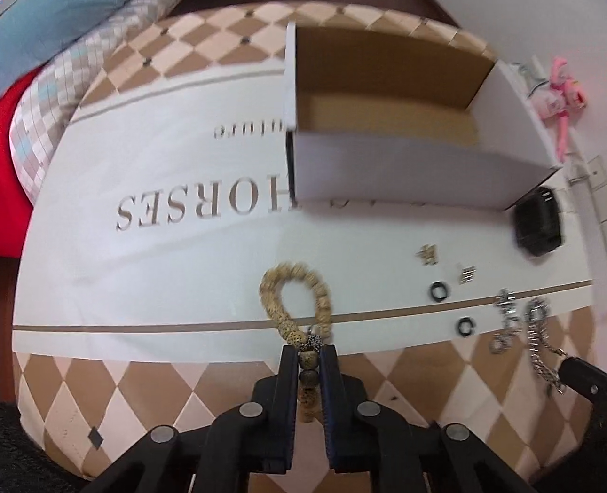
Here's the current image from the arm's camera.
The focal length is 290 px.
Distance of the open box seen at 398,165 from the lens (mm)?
155

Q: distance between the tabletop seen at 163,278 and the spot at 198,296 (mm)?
30

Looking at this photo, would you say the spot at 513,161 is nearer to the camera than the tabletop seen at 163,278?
Yes.

